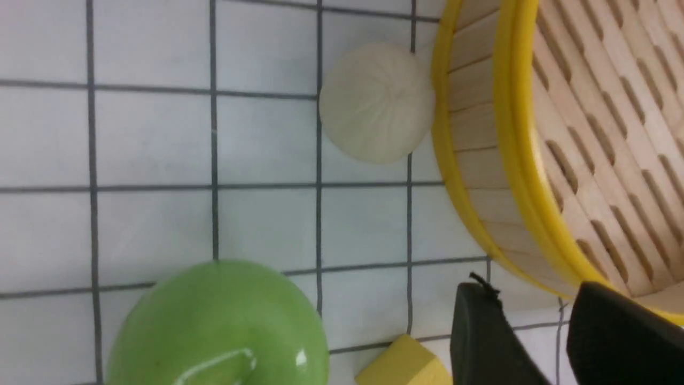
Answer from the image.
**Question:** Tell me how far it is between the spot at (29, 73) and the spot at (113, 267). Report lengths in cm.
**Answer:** 8.3 cm

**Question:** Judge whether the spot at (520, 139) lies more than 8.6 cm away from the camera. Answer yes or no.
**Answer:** Yes

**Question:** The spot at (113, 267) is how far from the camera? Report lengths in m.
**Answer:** 0.202 m

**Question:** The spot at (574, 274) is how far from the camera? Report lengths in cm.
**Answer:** 20.6 cm

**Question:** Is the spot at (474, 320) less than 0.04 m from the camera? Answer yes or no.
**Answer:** No

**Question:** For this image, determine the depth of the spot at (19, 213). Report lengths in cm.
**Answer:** 19.1 cm

